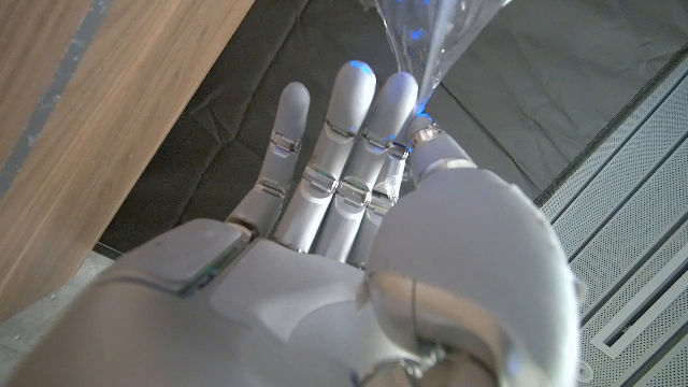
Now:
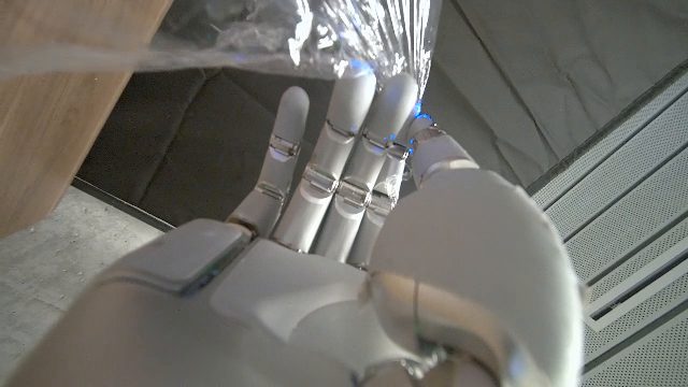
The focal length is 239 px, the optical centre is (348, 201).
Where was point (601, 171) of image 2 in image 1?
[584, 196]
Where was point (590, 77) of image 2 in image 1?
[553, 121]
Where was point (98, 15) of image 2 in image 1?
[141, 108]
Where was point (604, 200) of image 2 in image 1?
[594, 223]
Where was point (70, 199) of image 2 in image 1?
[88, 263]
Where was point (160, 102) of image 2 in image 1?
[180, 169]
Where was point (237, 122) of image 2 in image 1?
[248, 180]
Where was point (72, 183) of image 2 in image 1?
[94, 248]
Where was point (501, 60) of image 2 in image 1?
[475, 113]
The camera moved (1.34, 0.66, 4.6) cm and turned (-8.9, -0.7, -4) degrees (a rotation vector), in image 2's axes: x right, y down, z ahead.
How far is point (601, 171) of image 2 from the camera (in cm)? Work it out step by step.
Match in image 1: (584, 196)
Lens distortion: small
With the camera's turn undone = (584, 196) rotated by (8.9, 0.7, 4) degrees = (593, 175)
Parallax in x = 593 − 601 = -8 px, too small to triangulate
Depth ≈ 112.3 cm
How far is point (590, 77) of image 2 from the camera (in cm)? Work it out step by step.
Match in image 1: (553, 121)
Lens distortion: small, but non-square pixels can throw off triangulation
Depth ≈ 54.4 cm
